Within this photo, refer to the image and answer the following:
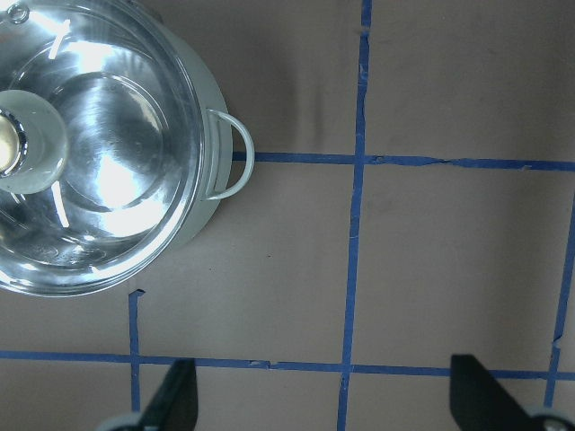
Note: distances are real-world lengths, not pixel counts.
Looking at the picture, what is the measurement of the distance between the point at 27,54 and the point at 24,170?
0.490ft

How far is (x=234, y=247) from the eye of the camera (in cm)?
45.7

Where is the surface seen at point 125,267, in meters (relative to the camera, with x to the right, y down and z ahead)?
(-0.134, 0.044, 0.332)

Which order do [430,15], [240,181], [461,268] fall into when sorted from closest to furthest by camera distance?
[240,181], [430,15], [461,268]

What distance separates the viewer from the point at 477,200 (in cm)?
44.4

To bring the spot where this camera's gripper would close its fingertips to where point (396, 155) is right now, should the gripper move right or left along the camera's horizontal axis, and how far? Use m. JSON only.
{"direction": "right", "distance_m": 0.099}

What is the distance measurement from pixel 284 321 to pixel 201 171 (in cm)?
22.1

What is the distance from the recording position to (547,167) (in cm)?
43.7

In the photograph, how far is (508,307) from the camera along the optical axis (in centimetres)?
46.1

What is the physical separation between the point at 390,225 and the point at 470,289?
11.5cm

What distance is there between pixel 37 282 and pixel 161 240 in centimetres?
11.1

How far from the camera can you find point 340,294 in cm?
46.3

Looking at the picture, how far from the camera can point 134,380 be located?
0.484 meters

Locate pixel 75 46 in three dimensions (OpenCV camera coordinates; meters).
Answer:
(-0.185, -0.141, 0.350)

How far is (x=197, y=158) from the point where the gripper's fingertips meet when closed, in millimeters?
209

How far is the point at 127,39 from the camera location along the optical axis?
33.6 cm

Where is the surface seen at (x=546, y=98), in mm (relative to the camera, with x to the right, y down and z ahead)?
(262, -118, 427)

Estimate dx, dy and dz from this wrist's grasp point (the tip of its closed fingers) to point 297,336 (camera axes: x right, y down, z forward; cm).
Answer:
(-0.5, 8.0, 31.1)

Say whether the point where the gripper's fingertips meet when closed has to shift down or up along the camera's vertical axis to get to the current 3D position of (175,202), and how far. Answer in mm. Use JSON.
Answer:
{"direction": "up", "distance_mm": 68}

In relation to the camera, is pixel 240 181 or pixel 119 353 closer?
pixel 240 181

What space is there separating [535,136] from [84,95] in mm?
450

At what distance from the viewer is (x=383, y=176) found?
44.2 cm

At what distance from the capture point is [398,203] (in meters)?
0.446

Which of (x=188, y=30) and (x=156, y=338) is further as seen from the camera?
(x=156, y=338)

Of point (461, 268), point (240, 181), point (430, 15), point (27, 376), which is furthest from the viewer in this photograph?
point (27, 376)

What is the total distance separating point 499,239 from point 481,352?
13.2 centimetres
